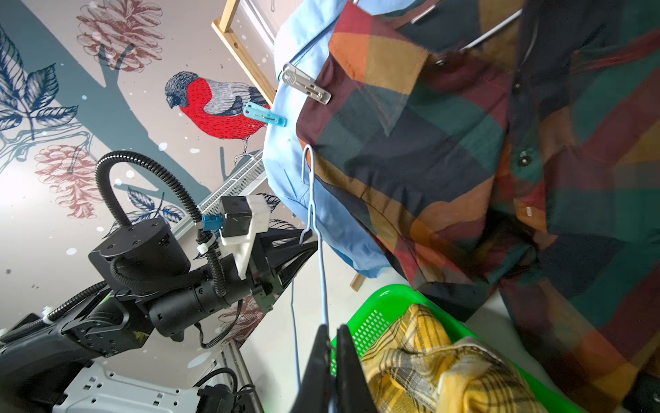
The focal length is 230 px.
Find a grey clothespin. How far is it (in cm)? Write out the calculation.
Pixel: (294, 76)
Edges: (283, 70), (329, 99)
Span in pixels = √((329 - 283)² + (99 - 70)²) = 54 px
Actual span ≈ 5.3 cm
Depth = focal length · actual span / span in pixels = 230 · 5.3 / 54 = 22.6 cm
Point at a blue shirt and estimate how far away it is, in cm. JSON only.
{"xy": [306, 32], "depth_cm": 27.1}
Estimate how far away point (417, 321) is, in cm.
31.4
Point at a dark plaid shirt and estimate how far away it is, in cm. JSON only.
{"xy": [491, 162], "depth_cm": 24.9}
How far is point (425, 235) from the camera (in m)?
0.345
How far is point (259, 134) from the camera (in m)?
0.790
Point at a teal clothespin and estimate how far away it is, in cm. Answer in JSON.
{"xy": [255, 112], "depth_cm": 31.2}
